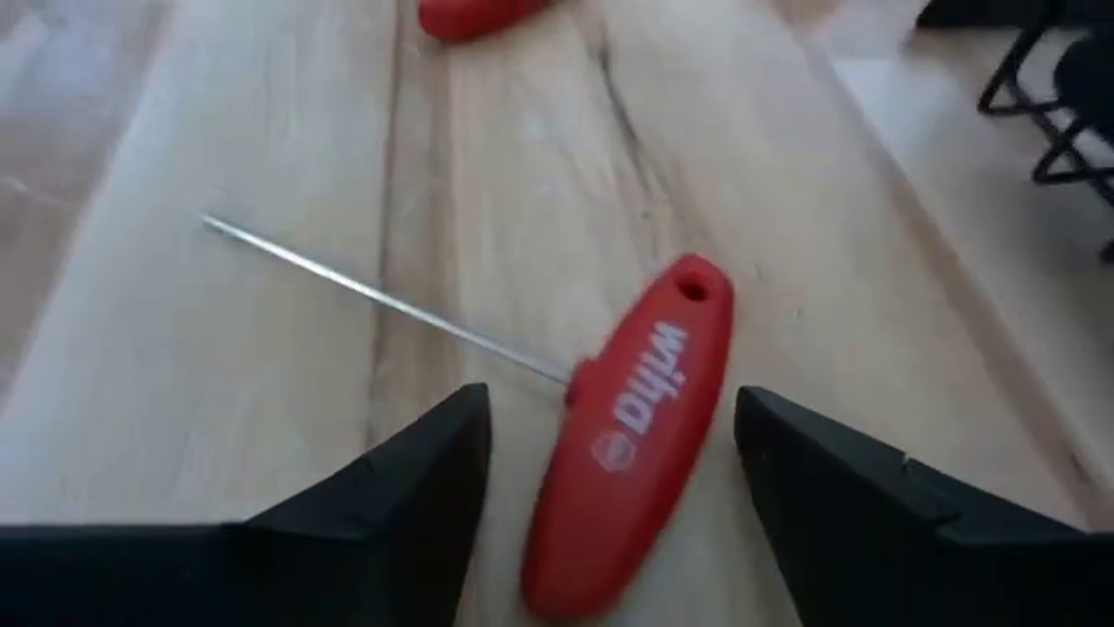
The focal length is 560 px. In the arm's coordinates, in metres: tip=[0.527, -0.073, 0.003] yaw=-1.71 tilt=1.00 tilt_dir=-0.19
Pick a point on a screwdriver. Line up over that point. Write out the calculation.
Screwdriver: pixel (644, 389)
Where the gripper would land: (612, 415)
Offset right in the picture: about 0.004 m
Offset up in the picture: about 0.000 m
Picture right, in the arm's axes = (cos(yaw), sin(yaw)) = (cos(-1.71), sin(-1.71)) = (-0.139, -0.990)
Picture up, in the arm's axes = (-sin(yaw), cos(yaw)) = (0.990, -0.139)
Move = offset right * picture right + offset up * picture up = 0.004 * (-0.139, -0.990) + 0.000 * (0.990, -0.139) = (-0.001, -0.004) m
Target = tip + move = (0.527, -0.073) + (-0.001, -0.004) = (0.526, -0.077) m
Distance to move = sqrt((-0.001)^2 + (-0.004)^2) = 0.004 m
Lined up before moving (within 0.02 m)? 0.004 < 0.02, so yes
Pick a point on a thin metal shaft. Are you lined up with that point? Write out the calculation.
Thin metal shaft: pixel (227, 227)
Where the gripper would land: (612, 415)
Offset right in the picture: about -0.089 m
Offset up in the picture: about 0.046 m
Picture right, in the arm's axes = (cos(yaw), sin(yaw)) = (cos(-1.71), sin(-1.71)) = (-0.139, -0.990)
Picture up, in the arm's axes = (-sin(yaw), cos(yaw)) = (0.990, -0.139)
Move = offset right * picture right + offset up * picture up = -0.089 * (-0.139, -0.990) + 0.046 * (0.990, -0.139) = (0.058, 0.082) m
Target = tip + move = (0.527, -0.073) + (0.058, 0.082) = (0.585, 0.009) m
Distance to move = sqrt(0.058^2 + 0.082^2) = 0.100 m
Lined up (within 0.02 m)? 0.100 >= 0.02, so no
